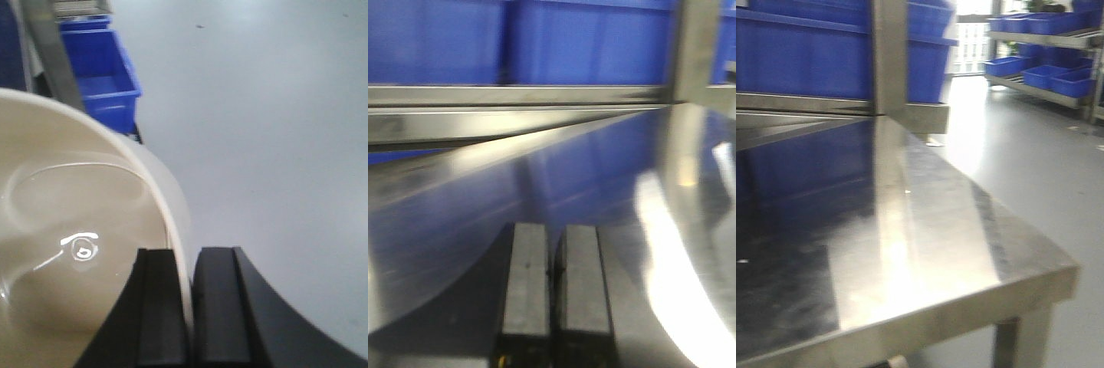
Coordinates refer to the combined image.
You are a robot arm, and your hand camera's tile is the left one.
Question: Tell me the distance between the camera and the surface at (111,323). (Unit: m)
Answer: Roughly 0.083 m.

Question: Tell me the distance between the camera and the white bin near (37,222). (Unit: m)
Answer: Roughly 0.176 m.

Question: Tell me the distance between the camera and the surface at (164,322). (Unit: m)
Answer: Roughly 0.085 m.

Question: Tell me the distance between the camera and the surface at (188,282). (Unit: m)
Answer: Roughly 0.100 m.

Question: Tell me the distance between the camera and the surface at (129,185). (Unit: m)
Answer: Roughly 0.177 m.

Question: Tell me the distance between the camera and the surface at (54,230). (Unit: m)
Answer: Roughly 0.179 m.

